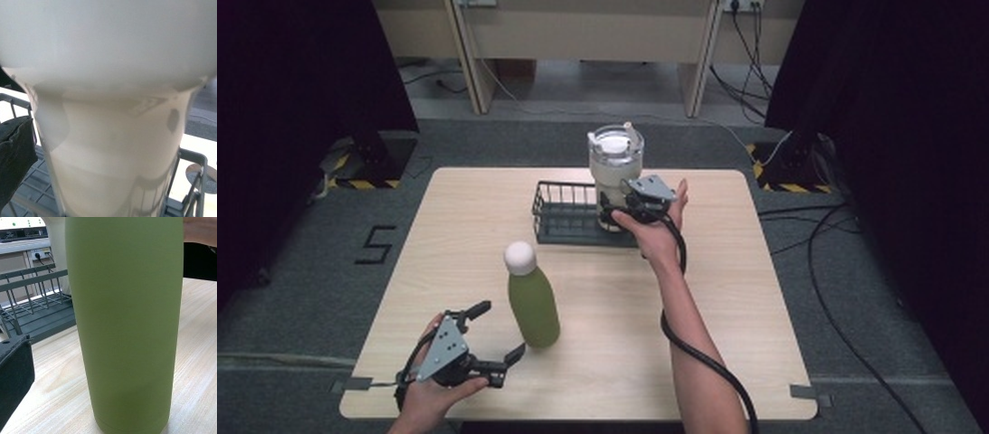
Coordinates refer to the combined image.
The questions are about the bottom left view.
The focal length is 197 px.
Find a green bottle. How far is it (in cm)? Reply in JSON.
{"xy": [125, 320], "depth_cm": 10.2}
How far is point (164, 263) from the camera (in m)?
0.093
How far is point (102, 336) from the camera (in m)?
0.109
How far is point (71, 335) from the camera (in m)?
0.337
